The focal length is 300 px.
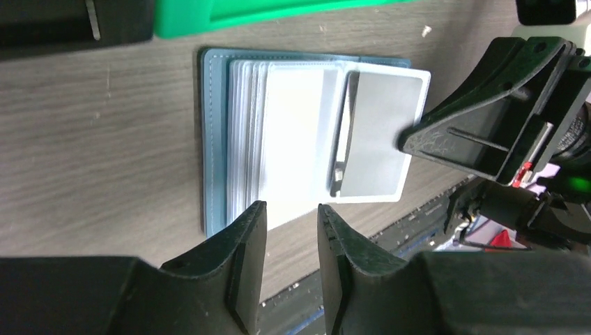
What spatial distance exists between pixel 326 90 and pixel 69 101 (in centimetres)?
12.2

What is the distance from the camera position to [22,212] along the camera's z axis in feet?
0.378

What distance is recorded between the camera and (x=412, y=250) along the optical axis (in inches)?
15.29

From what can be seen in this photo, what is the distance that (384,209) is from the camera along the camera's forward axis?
0.300 meters

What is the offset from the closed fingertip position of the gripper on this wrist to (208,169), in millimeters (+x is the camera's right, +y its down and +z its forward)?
(-43, -18, 9)

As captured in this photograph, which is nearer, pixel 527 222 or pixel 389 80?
pixel 389 80

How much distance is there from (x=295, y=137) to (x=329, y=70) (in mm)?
43

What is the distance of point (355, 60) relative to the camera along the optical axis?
0.627 ft

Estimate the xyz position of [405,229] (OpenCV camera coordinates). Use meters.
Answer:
(0.129, 0.071, 0.353)

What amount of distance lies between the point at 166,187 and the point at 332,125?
0.331 feet

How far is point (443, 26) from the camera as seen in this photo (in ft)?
0.774

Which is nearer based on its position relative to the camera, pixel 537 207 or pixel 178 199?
pixel 178 199

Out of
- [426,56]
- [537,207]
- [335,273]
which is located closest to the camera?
[335,273]

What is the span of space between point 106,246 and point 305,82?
12.9 cm

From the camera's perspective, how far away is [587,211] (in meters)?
0.267

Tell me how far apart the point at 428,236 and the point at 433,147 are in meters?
0.235

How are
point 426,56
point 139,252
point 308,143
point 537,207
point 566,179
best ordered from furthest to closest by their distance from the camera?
point 537,207 → point 566,179 → point 426,56 → point 308,143 → point 139,252

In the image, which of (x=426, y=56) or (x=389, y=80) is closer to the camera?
(x=389, y=80)

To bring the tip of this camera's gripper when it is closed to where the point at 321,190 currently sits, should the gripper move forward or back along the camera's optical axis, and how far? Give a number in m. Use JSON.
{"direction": "forward", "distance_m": 0.054}

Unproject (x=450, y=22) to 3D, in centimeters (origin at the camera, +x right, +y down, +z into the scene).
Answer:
(12.5, -11.8, 23.9)

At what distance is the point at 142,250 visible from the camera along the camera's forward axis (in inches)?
6.05

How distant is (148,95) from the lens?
12.6cm

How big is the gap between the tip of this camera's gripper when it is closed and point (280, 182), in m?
0.037

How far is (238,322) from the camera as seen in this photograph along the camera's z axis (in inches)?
2.98

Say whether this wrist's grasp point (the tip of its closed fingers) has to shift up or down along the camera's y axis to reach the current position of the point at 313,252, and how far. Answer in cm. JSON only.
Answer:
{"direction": "down", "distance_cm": 5.2}

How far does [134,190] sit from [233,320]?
0.093 metres

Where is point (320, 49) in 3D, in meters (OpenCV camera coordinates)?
(0.015, -0.069, 0.172)
